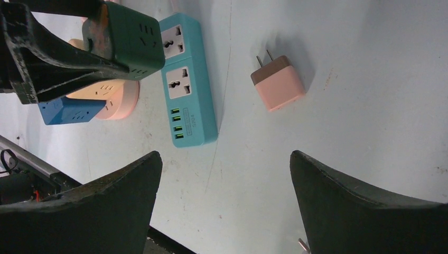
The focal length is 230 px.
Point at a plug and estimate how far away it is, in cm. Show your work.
Pixel: (279, 87)
Opposite edges: (255, 88), (294, 68)
Apparent size = sqrt((294 - 255)**2 + (88 - 68)**2) = 44 px
Physical size ~ 4.2 cm
Depth = focal length * physical size / apparent size = 230 * 4.2 / 44 = 22.0 cm
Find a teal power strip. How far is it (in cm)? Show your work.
Pixel: (185, 79)
Opposite edges: (175, 14), (196, 145)
Apparent size = sqrt((196 - 175)**2 + (145 - 14)**2) = 133 px
Physical size ~ 15.5 cm
Depth = focal length * physical size / apparent size = 230 * 15.5 / 133 = 26.8 cm
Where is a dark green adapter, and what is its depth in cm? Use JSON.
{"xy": [122, 35], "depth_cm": 20.2}
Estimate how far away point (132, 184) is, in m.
0.104
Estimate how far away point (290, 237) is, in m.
0.258
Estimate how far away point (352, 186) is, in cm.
8.4
